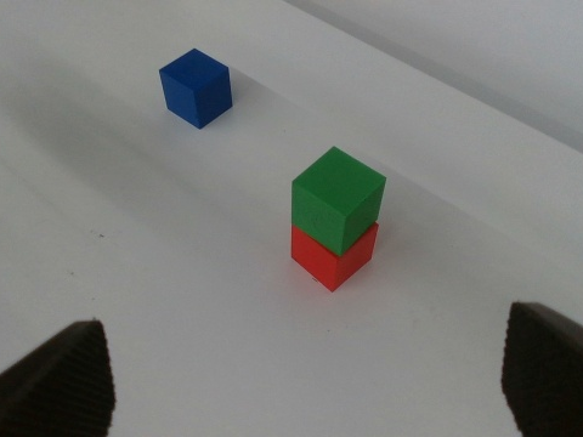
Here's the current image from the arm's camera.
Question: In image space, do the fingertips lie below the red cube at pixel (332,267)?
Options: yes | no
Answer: yes

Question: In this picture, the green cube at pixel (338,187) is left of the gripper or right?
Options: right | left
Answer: right

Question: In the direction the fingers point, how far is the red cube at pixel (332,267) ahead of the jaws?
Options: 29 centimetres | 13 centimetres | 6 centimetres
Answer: 29 centimetres

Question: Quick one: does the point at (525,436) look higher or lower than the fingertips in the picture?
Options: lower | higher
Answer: lower

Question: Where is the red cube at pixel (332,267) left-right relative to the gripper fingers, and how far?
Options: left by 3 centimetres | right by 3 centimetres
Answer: right by 3 centimetres

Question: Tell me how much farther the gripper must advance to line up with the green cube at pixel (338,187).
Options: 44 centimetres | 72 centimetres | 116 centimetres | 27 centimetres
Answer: 27 centimetres

